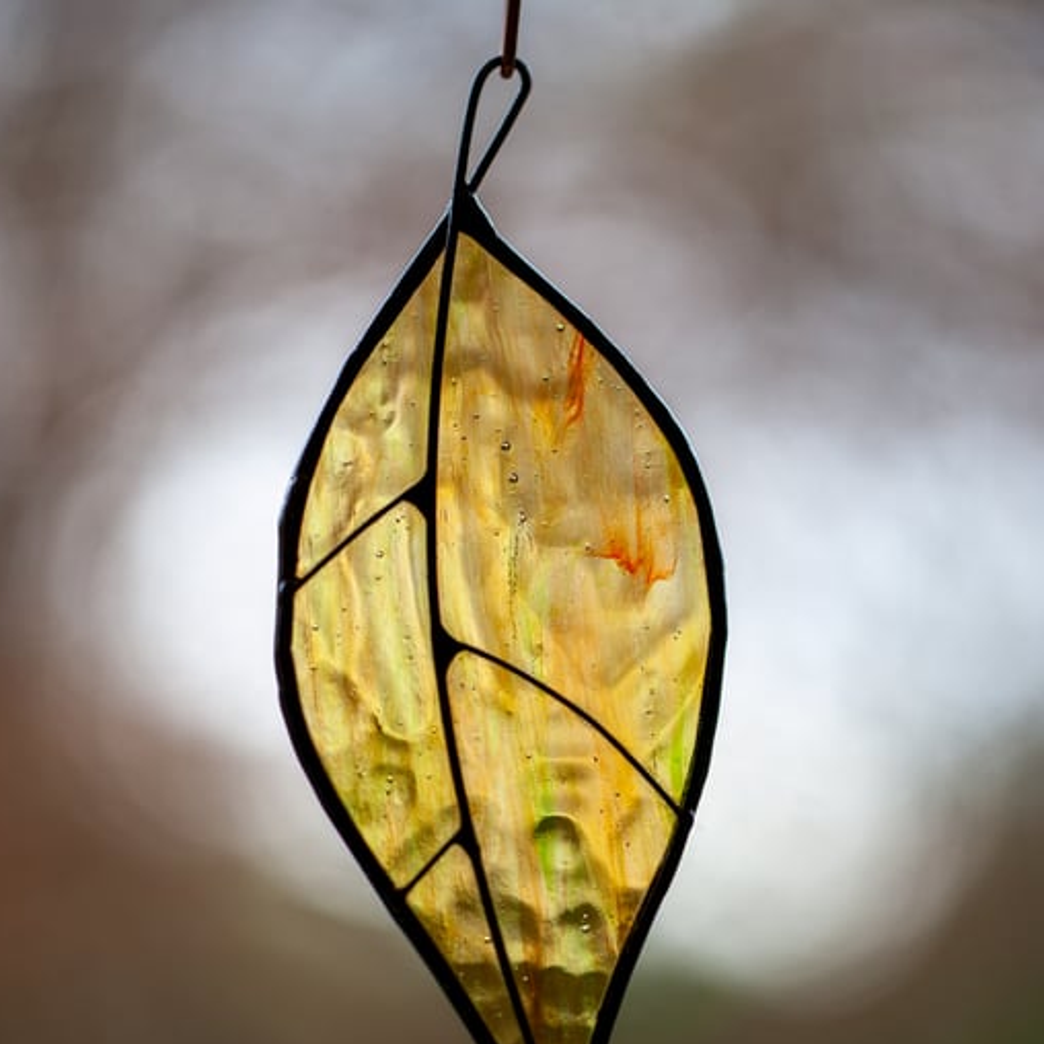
Camera distance of the stained glass suncatcher?
(A) 54.3cm
(B) 7.0cm
(C) 13.9cm
(D) 27.5cm
Answer: (D)
How much does the metal hanging loop near [500, 130] measure along its longest side?
Answer: 1.7cm
Does the yellow glass section near [566, 518] have a width larger than 7cm?
(A) No
(B) Yes
Answer: (A)
What is the real-world size of the yellow glass section near [566, 518] at its longest?
(A) 11.2cm
(B) 6.8cm
Answer: (B)
Could you estimate how far the yellow glass section near [566, 518] is from the camera?
(A) 15.4cm
(B) 27.6cm
Answer: (B)
